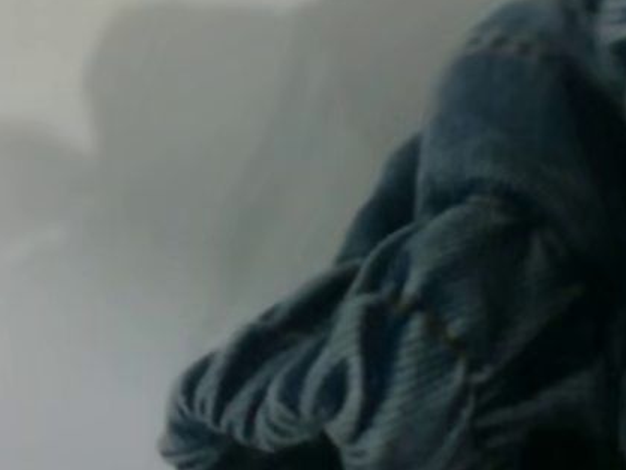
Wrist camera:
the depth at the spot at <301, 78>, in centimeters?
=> 28.9cm
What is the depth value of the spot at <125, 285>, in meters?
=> 0.264m
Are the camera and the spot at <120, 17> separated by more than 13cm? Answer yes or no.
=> yes
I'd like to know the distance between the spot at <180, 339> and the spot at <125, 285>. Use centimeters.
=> 2.3cm
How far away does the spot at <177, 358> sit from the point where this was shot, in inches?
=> 10.7in
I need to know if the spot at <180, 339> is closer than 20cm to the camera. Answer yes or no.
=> no
